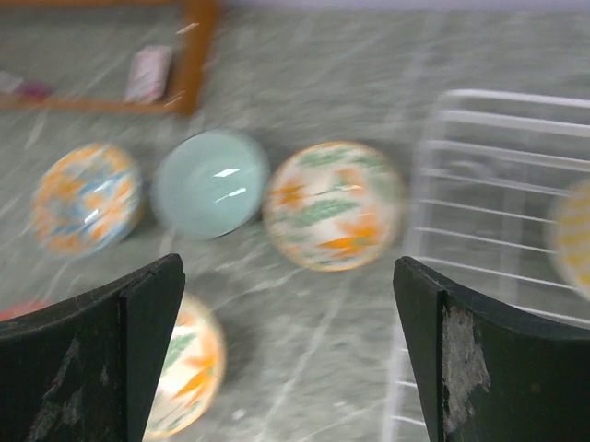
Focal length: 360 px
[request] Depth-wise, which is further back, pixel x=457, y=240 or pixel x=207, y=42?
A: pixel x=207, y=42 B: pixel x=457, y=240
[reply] A: pixel x=207, y=42
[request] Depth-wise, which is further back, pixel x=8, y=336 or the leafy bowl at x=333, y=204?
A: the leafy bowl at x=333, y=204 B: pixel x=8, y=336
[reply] A: the leafy bowl at x=333, y=204
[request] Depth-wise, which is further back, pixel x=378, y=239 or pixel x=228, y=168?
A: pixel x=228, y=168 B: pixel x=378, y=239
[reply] A: pixel x=228, y=168
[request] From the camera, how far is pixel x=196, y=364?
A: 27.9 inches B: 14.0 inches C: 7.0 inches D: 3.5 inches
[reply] B: 14.0 inches
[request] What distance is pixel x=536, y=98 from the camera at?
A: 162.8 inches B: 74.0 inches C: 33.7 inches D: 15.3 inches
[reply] D: 15.3 inches
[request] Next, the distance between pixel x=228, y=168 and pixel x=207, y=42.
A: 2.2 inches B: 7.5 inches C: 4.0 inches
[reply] B: 7.5 inches
